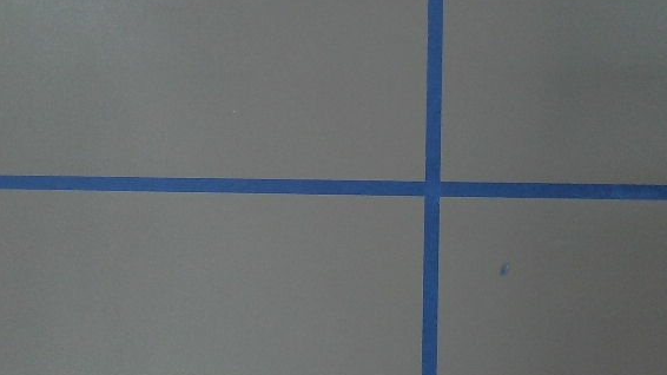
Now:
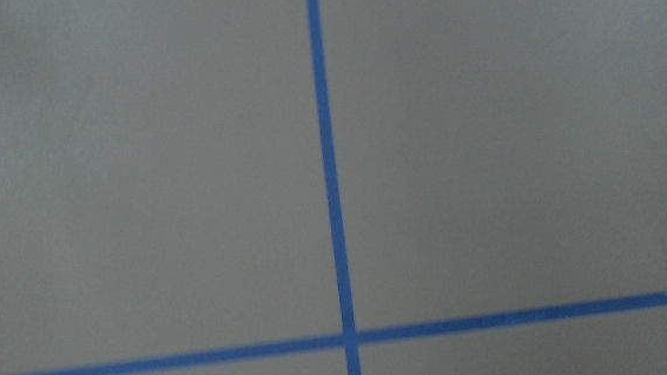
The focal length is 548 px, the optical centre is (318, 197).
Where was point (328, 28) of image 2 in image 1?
out of view
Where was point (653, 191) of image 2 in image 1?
out of view
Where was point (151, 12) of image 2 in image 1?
out of view
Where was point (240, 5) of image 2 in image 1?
out of view
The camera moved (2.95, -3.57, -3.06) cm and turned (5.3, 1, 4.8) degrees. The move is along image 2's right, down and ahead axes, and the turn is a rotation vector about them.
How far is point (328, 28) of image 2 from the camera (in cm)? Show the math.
Match in image 1: out of view, so can't triangulate
Depth ≈ 42.9 cm
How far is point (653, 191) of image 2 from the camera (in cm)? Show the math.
Match in image 1: out of view, so can't triangulate
Depth ≈ 39.6 cm
